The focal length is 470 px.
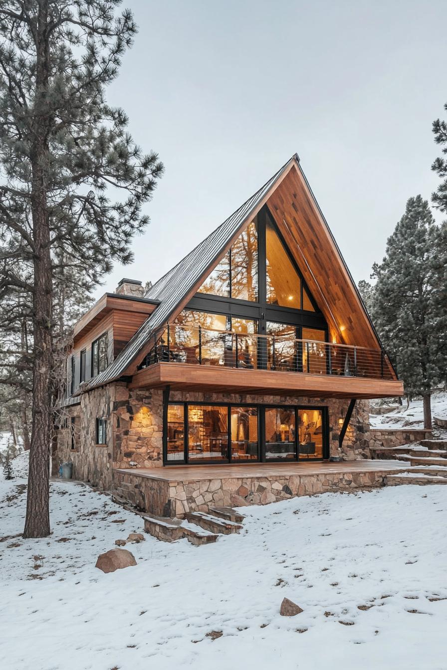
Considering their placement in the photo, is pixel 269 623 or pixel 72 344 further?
pixel 72 344

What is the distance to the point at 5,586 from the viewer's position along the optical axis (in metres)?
5.88

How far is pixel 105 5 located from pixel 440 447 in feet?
45.3

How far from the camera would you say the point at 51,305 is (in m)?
9.17

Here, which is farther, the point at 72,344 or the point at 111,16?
the point at 72,344

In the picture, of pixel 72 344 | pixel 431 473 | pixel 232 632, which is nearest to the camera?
pixel 232 632

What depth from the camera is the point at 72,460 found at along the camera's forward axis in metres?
16.9

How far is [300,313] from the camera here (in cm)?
1451

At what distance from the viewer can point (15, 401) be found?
27922 millimetres

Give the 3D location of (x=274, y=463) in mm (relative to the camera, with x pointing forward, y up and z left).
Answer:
(13242, -3612, -1438)

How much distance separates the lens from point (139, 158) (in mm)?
8711

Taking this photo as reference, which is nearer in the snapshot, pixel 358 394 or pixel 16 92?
pixel 16 92

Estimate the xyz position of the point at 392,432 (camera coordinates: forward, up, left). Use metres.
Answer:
(16.27, -3.39, -5.85)

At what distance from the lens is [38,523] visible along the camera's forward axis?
8570mm

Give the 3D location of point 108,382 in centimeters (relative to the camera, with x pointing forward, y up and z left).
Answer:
(1171, -117, 287)

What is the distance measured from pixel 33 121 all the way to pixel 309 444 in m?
11.0

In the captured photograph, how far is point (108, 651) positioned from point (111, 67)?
899 cm

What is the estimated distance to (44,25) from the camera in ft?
29.1

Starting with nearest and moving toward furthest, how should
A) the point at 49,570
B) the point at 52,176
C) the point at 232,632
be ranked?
the point at 232,632, the point at 49,570, the point at 52,176

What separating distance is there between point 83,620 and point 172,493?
3898 mm

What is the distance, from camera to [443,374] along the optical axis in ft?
55.4

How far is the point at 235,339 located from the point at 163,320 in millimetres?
2042

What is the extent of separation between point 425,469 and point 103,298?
9004mm
